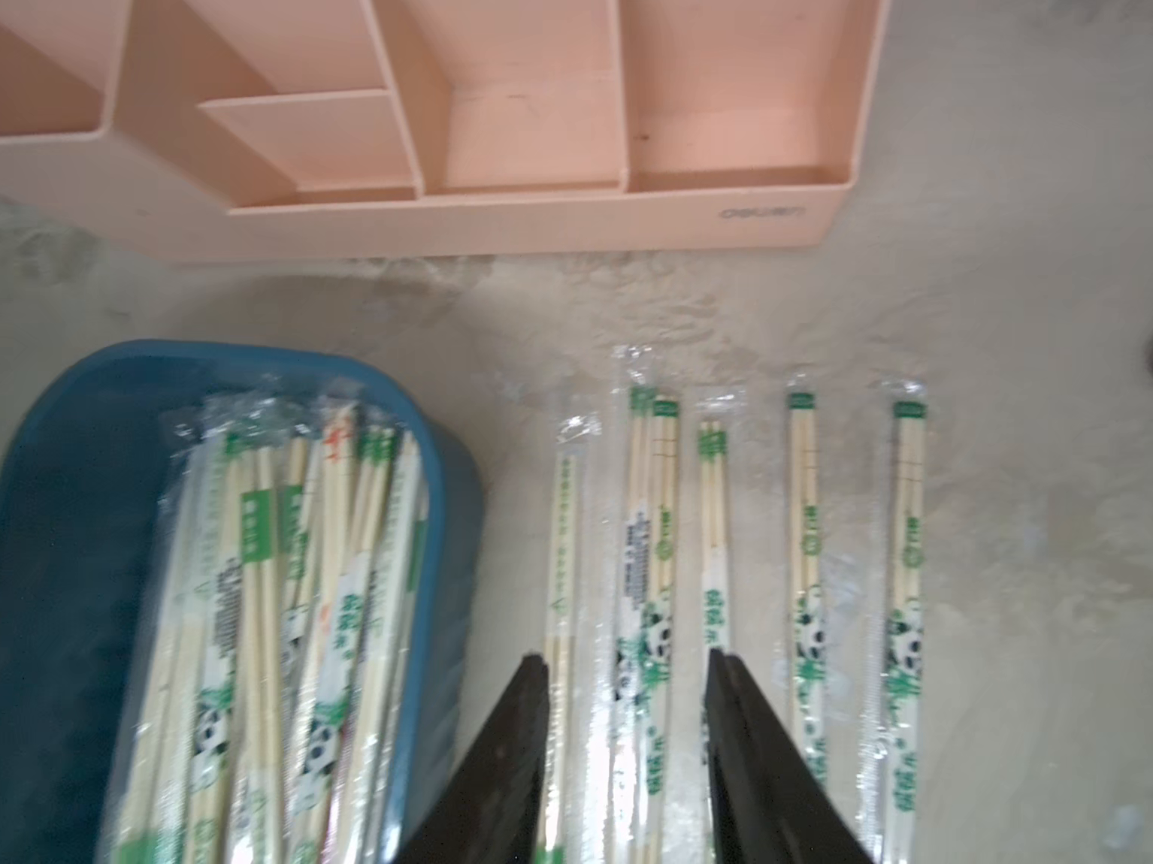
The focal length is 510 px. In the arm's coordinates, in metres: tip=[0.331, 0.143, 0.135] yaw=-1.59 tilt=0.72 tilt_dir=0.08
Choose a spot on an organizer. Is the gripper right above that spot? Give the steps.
Organizer: pixel (235, 110)
Where the gripper would land: (654, 618)
Gap right in the image ≈ -0.156 m
Gap up in the image ≈ 0.175 m
Image right, in the arm's axes = (cos(yaw), sin(yaw)) = (cos(-1.59), sin(-1.59)) = (-0.019, -1.000)
Image up, in the arm's axes = (-sin(yaw), cos(yaw)) = (1.000, -0.019)
Move = gap right × image right + gap up × image up = -0.156 × (-0.019, -1.000) + 0.175 × (1.000, -0.019) = (0.178, 0.153) m
Target = tip + move = (0.331, 0.143) + (0.178, 0.153) = (0.509, 0.296) m
Length of the move = √(0.178² + 0.153²) = 0.235 m
Lined up (within 0.02 m)? 0.235 ≥ 0.02, so no
